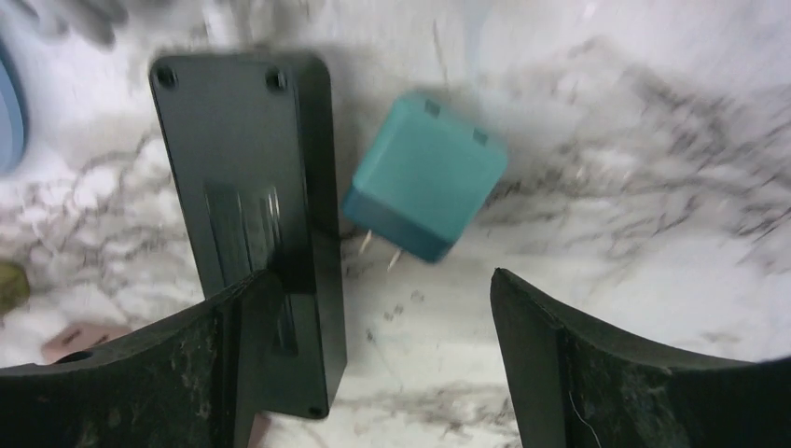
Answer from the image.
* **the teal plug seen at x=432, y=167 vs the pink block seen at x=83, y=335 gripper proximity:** The teal plug
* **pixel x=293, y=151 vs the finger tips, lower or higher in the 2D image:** Higher
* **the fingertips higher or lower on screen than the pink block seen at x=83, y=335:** Higher
